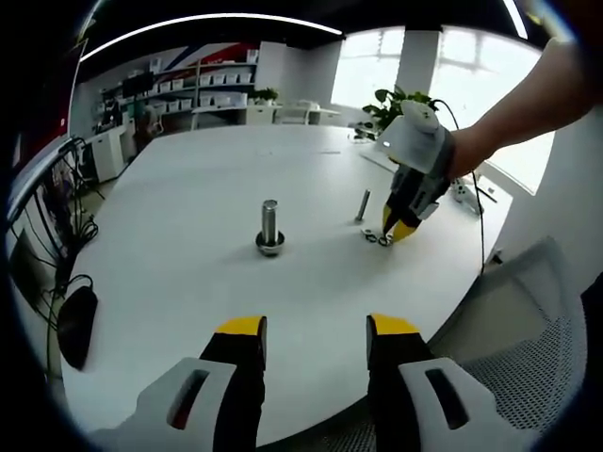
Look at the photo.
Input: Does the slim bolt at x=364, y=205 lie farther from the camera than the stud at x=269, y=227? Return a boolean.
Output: true
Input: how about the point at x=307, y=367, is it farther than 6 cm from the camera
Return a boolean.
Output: true
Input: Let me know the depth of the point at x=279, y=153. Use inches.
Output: Its depth is about 23.2 in.
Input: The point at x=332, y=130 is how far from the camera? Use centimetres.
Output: The point at x=332, y=130 sits about 111.1 cm away.
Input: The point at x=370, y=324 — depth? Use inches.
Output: Depth: 3.7 in.
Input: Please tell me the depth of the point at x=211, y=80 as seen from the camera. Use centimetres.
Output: Its depth is about 345.5 cm.
